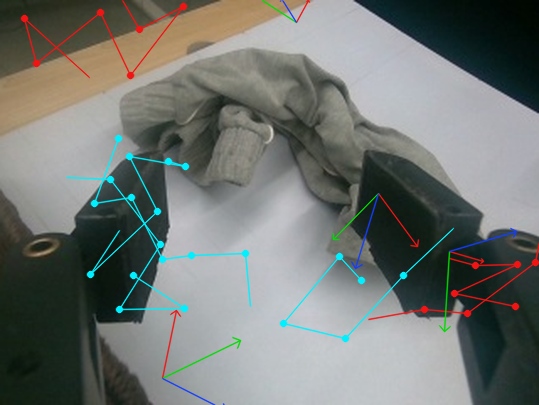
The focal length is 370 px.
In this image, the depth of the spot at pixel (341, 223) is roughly 10.8in.
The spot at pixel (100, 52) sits 16.4in from the camera.
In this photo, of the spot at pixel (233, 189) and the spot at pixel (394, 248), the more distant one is the spot at pixel (233, 189).
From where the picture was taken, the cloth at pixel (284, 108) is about 12.5in away.
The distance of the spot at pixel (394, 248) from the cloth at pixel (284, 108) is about 9.5in.
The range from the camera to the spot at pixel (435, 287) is 3.3in.
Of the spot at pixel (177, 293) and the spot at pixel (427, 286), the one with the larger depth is the spot at pixel (177, 293).
